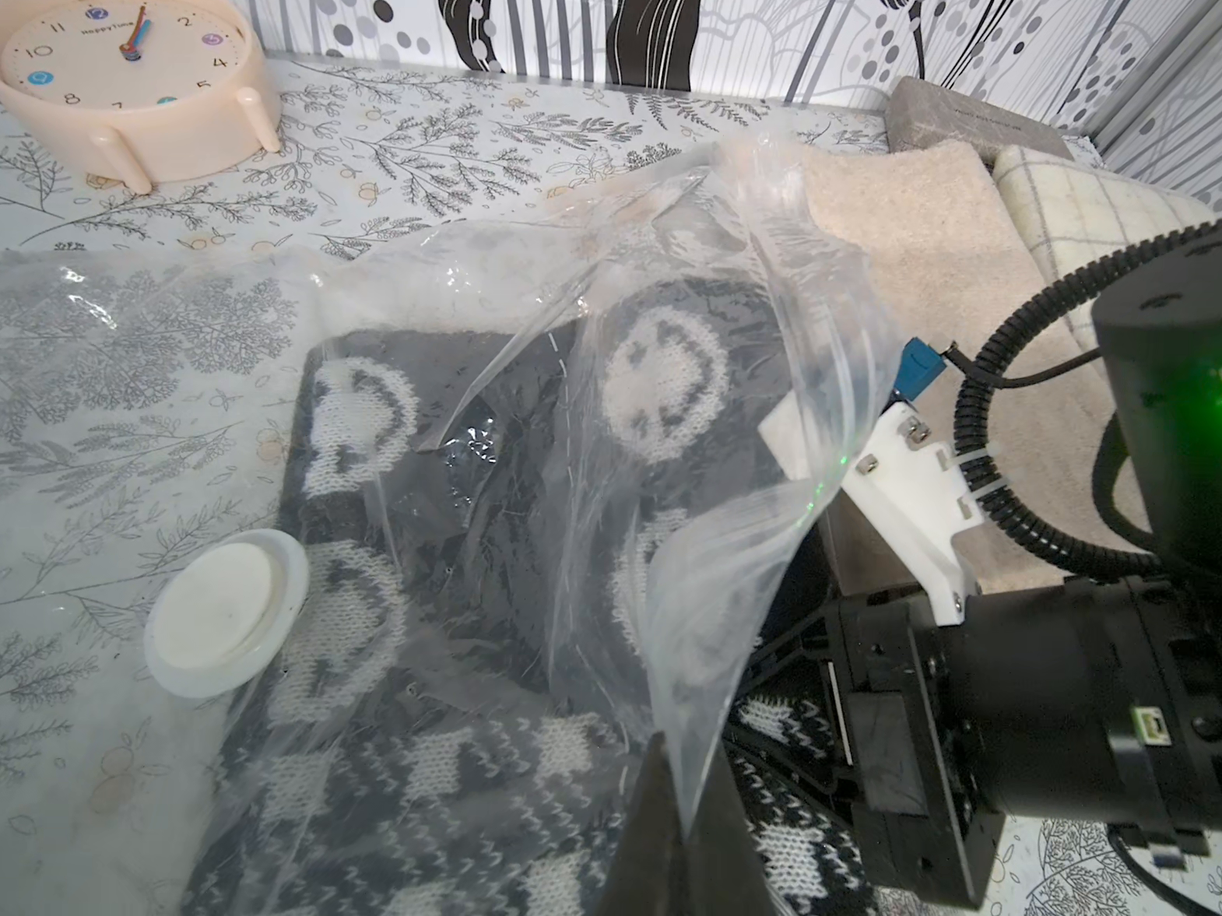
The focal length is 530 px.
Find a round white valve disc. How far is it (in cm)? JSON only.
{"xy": [222, 612], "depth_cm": 19.2}
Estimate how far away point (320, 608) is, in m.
0.214
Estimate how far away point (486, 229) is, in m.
0.321
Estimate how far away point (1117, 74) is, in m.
0.536
